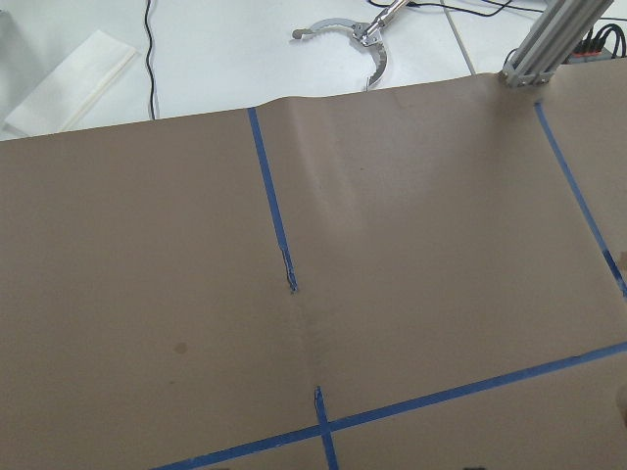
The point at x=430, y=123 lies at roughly 62 cm from the camera.
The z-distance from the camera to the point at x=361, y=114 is 61 cm.
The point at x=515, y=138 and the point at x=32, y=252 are 62 cm apart.
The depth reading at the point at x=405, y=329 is 51 cm.
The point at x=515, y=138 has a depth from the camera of 62 cm.
